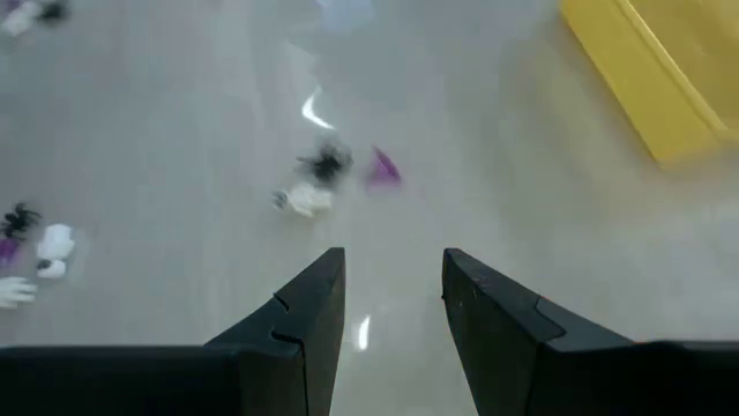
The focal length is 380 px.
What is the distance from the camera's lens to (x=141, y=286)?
226 mm

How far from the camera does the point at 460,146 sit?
21.9 centimetres

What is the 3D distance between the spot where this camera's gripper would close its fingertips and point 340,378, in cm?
10.7

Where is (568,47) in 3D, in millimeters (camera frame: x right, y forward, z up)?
(123, 228, 97)

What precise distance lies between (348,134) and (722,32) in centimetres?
21.9

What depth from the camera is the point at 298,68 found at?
261 millimetres

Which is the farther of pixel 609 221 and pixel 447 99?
pixel 447 99

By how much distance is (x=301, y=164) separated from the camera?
0.234 metres

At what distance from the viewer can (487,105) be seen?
225 mm

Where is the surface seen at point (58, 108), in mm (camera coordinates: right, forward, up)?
(-245, 294, 79)

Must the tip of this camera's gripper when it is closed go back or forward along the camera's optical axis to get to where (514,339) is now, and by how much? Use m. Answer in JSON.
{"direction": "back", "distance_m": 0.041}

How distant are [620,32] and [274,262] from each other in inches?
8.50

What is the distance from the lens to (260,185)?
23.5 cm

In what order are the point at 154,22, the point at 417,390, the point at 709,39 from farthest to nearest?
the point at 154,22
the point at 709,39
the point at 417,390

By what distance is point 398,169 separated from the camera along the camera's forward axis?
22.1cm

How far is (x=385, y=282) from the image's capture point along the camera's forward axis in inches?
7.90

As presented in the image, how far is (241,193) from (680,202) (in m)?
0.241

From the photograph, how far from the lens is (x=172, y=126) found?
0.868ft

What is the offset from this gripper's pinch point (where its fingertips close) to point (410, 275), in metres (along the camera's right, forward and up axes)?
(0.012, 0.090, -0.018)

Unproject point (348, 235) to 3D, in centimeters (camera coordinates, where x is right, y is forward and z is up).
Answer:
(-1.1, 21.3, -1.6)

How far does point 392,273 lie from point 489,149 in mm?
90

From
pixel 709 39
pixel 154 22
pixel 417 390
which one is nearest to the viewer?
pixel 417 390

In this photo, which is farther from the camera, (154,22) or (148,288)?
(154,22)

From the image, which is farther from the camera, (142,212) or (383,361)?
(142,212)

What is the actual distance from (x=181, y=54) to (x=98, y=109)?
0.249ft

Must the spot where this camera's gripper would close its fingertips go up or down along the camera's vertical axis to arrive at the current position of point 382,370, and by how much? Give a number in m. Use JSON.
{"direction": "down", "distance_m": 0.062}

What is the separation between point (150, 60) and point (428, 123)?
0.743 feet
